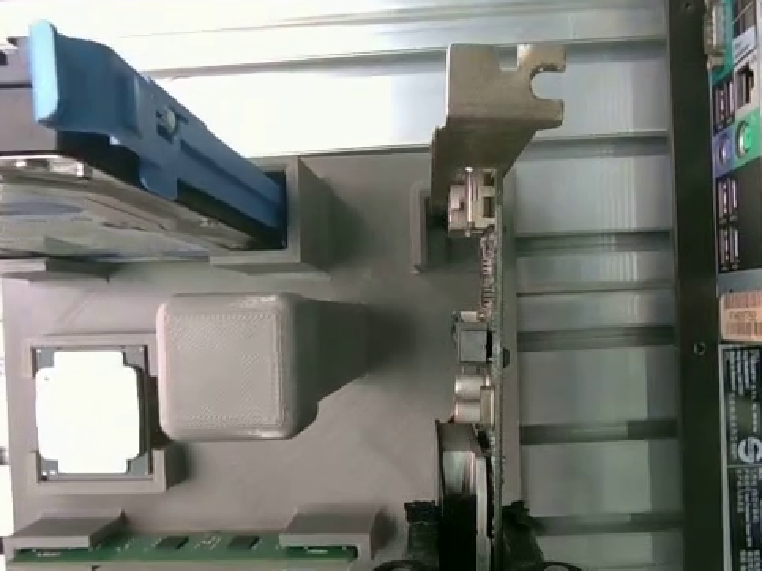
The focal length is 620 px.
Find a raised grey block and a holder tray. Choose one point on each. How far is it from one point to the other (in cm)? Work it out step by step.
Raised grey block: pixel (239, 366), depth ≈ 11.9 cm
Holder tray: pixel (379, 453), depth ≈ 26.2 cm
Offset in the image plane ≈ 4.6 cm
Depth offset = 26.2 − 11.9 = 14.3 cm
Distance = √(offset in the image plane² + depth offset²) = √(4.6² + 14.3²) = 15.0 cm
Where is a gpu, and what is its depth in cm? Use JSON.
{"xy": [475, 352], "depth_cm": 15.2}
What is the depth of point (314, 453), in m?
0.263
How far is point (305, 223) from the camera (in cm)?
22.5
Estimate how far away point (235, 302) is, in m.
0.120
